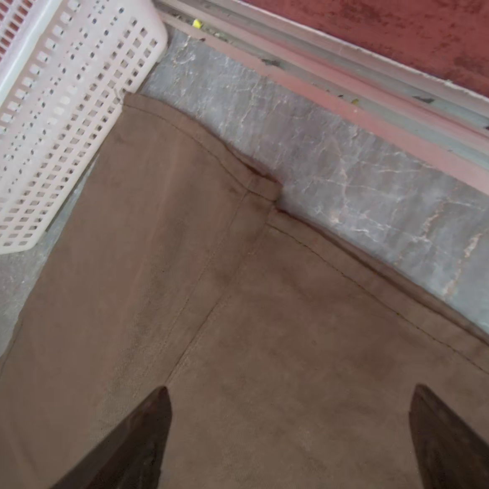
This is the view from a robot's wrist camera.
**Does dragging the white perforated basket at [13, 75] leftward take it away from the middle of the image? Answer in JSON.**
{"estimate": "yes"}

**In a left-to-right mirrored copy of this picture, which half holds the part of the white perforated basket at [13, 75]: left or right? Answer in JSON.**
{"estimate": "right"}

